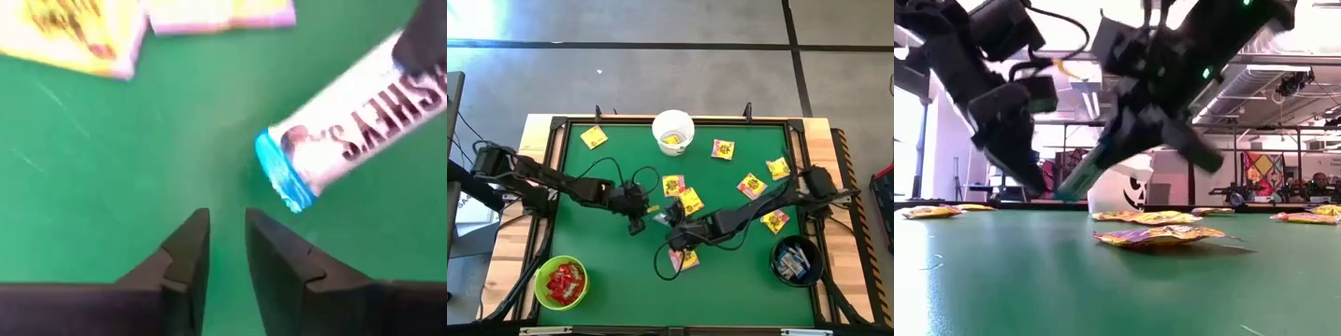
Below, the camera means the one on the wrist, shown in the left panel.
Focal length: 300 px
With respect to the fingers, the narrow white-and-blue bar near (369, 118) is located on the right.
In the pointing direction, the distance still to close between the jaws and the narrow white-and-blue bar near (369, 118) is 5 mm.
